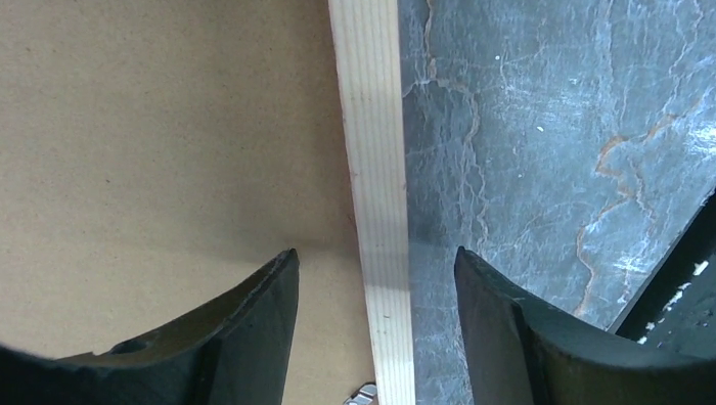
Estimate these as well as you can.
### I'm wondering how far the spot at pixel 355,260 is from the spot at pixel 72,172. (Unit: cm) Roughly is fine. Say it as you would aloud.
Ten centimetres.

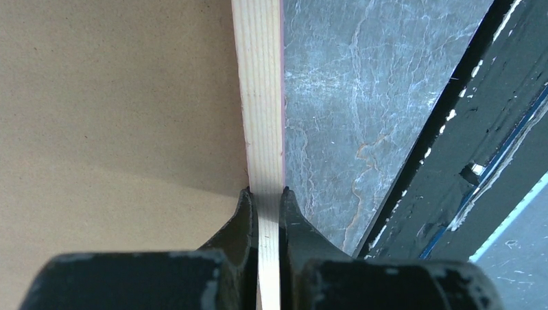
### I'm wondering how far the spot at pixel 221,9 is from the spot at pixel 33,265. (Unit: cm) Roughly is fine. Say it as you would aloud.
Twenty-seven centimetres.

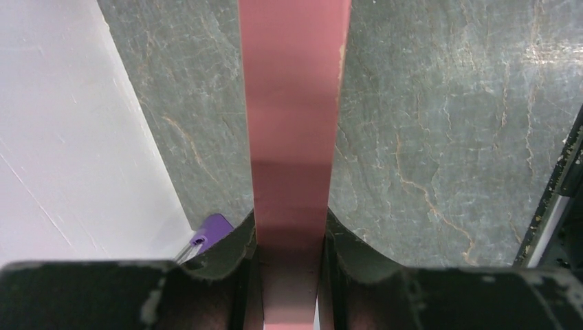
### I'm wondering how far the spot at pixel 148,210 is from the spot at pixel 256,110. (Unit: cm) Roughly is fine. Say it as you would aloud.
Seventy-three centimetres.

